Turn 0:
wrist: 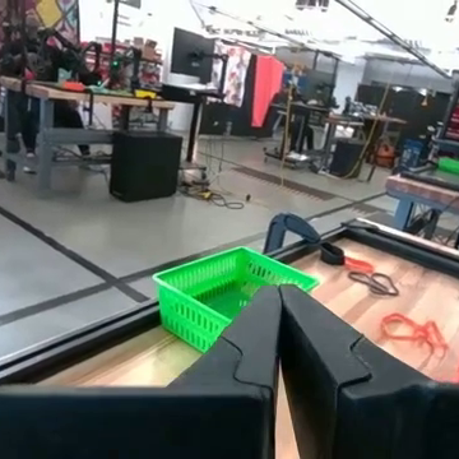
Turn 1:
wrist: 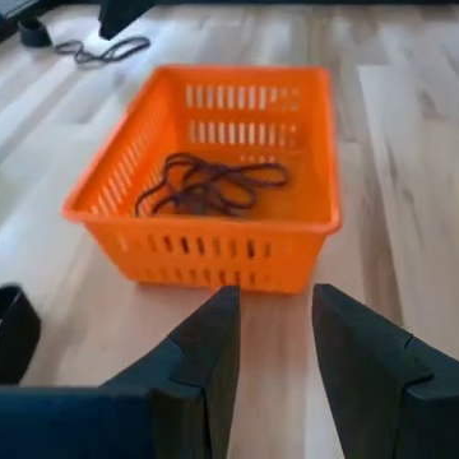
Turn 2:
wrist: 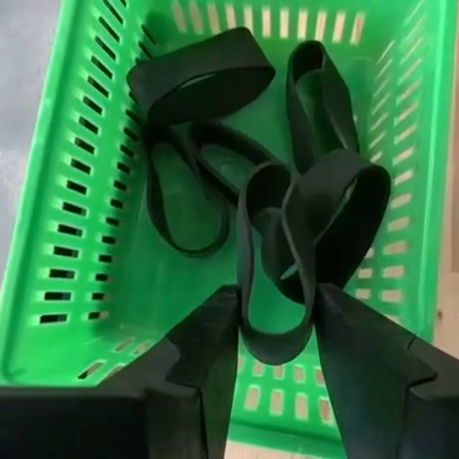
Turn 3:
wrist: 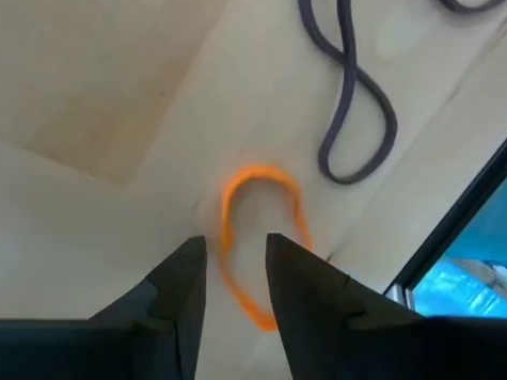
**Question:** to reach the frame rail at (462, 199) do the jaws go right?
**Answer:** yes

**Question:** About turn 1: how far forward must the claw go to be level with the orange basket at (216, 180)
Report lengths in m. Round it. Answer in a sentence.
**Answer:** Depth-wise, along the approach, the orange basket at (216, 180) lies in front of the fingers by 0.16 meters.

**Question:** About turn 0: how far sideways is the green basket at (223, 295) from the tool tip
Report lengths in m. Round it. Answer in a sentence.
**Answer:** The left-right offset of the green basket at (223, 295) with respect to the end effector is 0.03 meters to the left.

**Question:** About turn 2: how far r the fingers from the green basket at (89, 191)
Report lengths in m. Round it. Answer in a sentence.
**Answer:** The gap from the gripper tips to the green basket at (89, 191) is around 0.07 meters.

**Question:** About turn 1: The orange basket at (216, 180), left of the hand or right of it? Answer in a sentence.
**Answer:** The side of the gripper that the orange basket at (216, 180) is on is the left.

